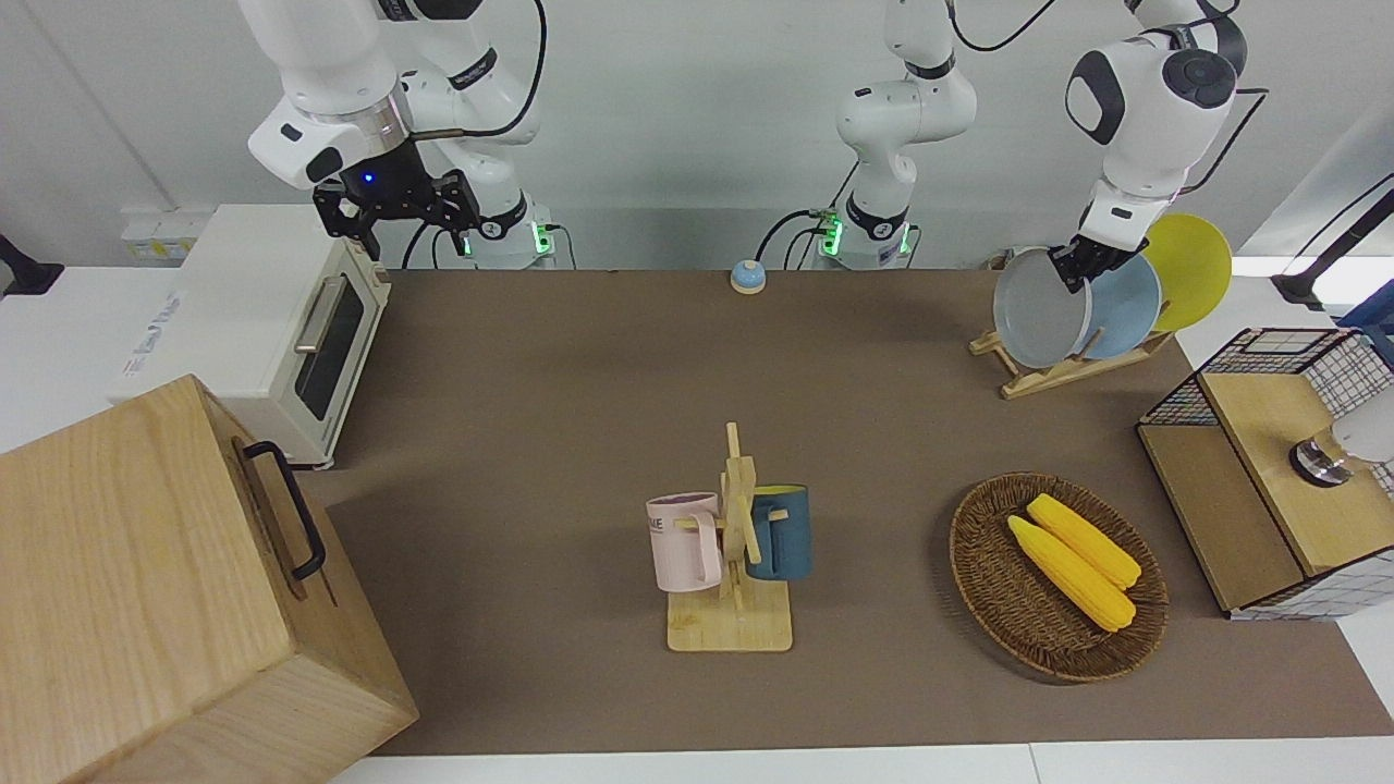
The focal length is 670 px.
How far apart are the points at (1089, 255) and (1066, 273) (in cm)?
3.7
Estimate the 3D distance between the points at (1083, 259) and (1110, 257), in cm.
3.4
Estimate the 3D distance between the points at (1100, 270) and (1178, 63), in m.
0.315
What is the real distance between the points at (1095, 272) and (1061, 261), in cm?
8.0
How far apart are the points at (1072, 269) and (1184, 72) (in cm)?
30.8
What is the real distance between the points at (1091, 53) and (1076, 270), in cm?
29.3
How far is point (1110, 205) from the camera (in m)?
0.785
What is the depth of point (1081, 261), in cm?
91.0
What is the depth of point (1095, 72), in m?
0.747
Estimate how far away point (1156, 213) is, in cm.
77.1
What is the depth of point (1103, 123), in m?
0.750
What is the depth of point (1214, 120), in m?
0.675
